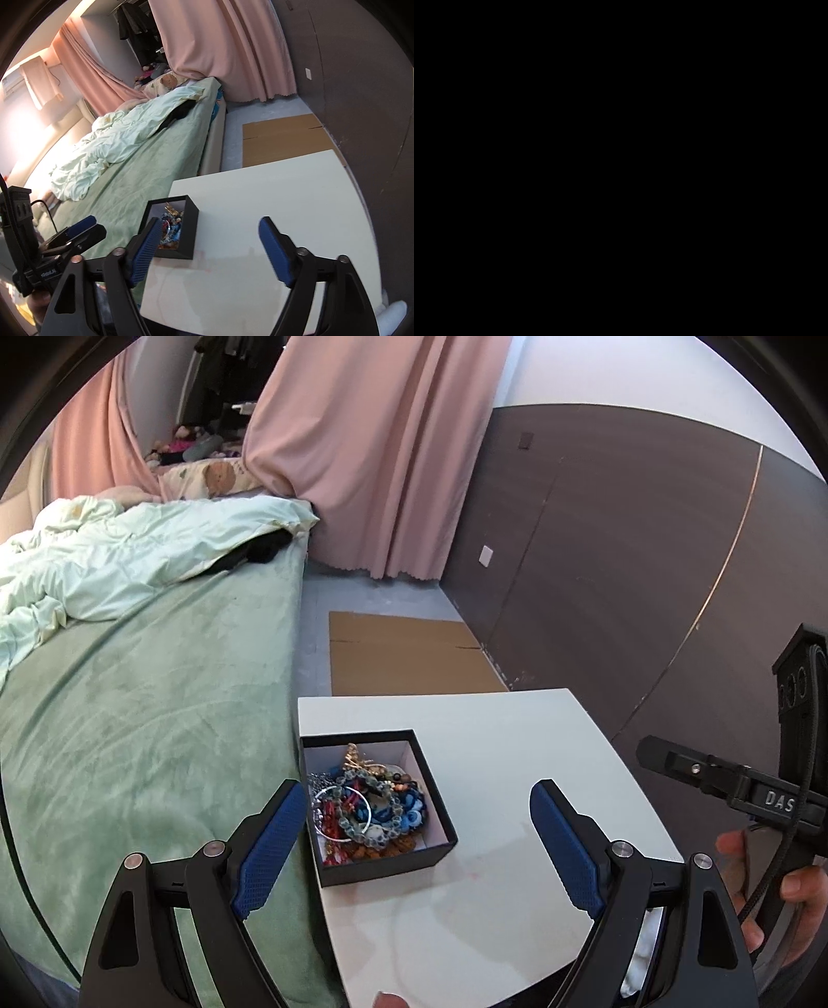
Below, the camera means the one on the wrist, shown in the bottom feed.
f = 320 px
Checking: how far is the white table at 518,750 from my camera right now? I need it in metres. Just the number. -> 0.385
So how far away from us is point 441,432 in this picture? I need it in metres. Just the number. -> 1.145
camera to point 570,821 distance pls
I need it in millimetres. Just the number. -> 83
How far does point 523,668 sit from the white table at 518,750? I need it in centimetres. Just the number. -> 83.1
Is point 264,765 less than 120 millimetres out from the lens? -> no
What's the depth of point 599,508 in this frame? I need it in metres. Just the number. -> 0.734
